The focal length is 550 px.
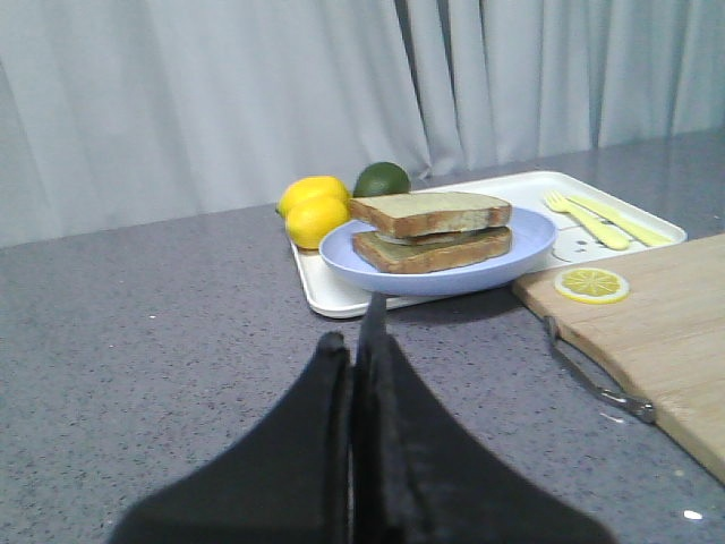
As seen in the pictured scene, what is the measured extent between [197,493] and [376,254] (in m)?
0.46

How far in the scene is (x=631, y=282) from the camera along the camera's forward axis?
0.46 m

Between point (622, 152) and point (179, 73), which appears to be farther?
point (622, 152)

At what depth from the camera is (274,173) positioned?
785 mm

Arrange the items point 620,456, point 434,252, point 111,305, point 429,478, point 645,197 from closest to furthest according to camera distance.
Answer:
point 429,478, point 620,456, point 434,252, point 111,305, point 645,197

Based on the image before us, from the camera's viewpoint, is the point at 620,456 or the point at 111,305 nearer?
the point at 620,456

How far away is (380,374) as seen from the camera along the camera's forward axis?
0.09 m

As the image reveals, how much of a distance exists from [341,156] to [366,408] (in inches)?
28.45

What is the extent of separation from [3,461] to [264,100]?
1.687 ft

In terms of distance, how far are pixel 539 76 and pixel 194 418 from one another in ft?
2.26

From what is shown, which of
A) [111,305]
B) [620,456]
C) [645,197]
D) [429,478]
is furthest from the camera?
[645,197]

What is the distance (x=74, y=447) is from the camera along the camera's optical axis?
0.37 metres

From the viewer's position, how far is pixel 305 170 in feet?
2.61

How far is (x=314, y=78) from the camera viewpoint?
74.4 centimetres

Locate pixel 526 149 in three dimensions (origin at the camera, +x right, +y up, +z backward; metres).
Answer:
(0.253, 0.152, -0.868)

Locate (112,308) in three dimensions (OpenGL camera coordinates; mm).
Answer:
(-245, -61, -546)

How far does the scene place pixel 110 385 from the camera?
16.86 inches

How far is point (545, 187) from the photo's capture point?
73.3cm

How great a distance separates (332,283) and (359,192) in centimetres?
15.7

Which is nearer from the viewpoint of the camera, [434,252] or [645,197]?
[434,252]

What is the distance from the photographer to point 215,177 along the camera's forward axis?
0.77 m

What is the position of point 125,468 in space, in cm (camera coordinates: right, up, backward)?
(-14.7, -13.7, -34.6)

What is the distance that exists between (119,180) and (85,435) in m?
0.44
